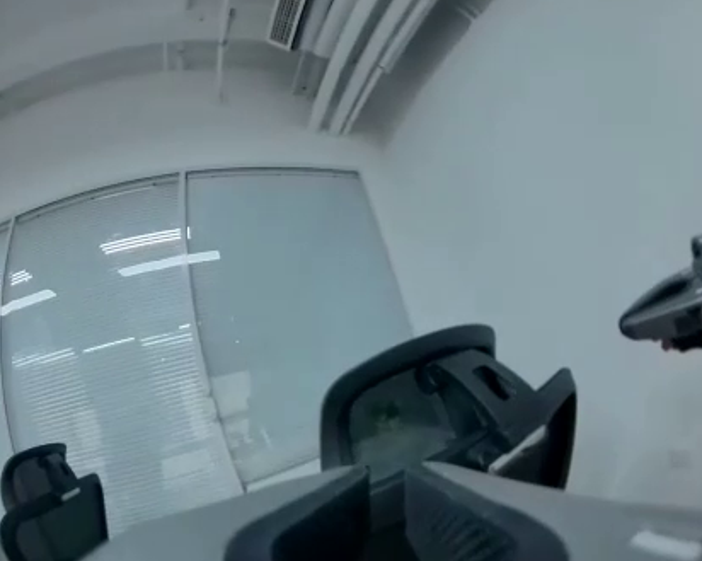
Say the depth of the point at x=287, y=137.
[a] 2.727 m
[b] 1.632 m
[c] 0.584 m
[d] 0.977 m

[b] 1.632 m

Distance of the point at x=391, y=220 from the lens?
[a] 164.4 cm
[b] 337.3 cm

[a] 164.4 cm

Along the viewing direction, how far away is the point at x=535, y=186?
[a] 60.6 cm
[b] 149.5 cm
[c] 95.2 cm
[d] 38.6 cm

[c] 95.2 cm

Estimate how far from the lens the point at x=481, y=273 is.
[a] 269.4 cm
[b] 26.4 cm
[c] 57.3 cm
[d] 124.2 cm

[d] 124.2 cm

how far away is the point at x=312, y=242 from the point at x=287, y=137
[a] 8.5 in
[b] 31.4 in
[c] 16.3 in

[b] 31.4 in

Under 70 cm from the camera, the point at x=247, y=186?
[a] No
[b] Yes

[a] No

